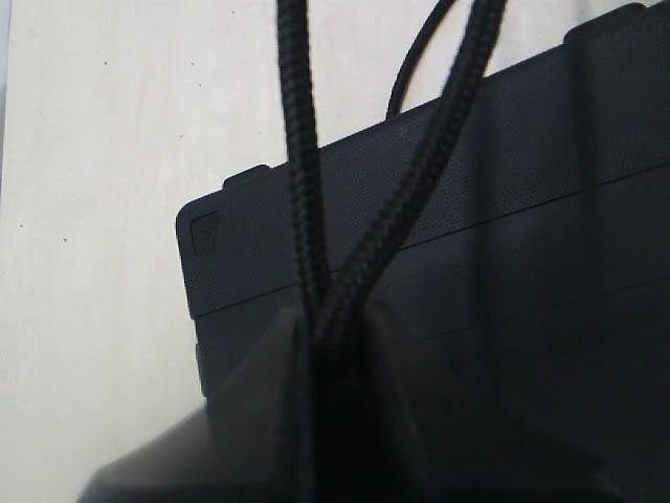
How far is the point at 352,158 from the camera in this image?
0.763 ft

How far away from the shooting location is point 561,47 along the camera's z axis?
0.205 metres

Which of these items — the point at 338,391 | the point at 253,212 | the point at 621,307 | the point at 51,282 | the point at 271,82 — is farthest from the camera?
the point at 51,282

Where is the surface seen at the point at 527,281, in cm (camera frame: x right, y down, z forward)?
(7.3, 2.0, 19.6)

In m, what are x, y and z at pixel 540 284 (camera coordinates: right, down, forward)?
(0.078, 0.021, 0.194)

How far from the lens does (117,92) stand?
1.322 ft

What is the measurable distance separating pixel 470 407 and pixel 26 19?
1.776ft

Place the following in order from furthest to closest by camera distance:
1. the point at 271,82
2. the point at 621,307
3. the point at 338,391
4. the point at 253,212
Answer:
the point at 271,82 → the point at 253,212 → the point at 621,307 → the point at 338,391

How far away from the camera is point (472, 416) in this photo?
0.073 meters

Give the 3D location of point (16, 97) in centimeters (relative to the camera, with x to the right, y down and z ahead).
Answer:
(-28.2, -11.6, 46.3)

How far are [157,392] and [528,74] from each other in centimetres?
29.1

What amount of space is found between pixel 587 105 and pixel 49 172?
1.321 feet

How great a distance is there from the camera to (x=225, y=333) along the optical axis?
0.813 feet

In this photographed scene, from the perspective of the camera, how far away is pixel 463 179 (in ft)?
0.693

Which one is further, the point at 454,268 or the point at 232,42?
the point at 232,42

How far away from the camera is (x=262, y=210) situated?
0.816 feet

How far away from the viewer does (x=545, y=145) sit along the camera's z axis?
0.200 metres

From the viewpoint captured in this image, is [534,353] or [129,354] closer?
[534,353]

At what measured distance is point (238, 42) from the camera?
13.91 inches

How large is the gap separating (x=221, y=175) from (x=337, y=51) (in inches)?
4.32

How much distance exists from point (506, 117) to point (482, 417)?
0.525 feet

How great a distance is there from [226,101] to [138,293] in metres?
0.147

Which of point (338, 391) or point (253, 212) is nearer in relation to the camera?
point (338, 391)
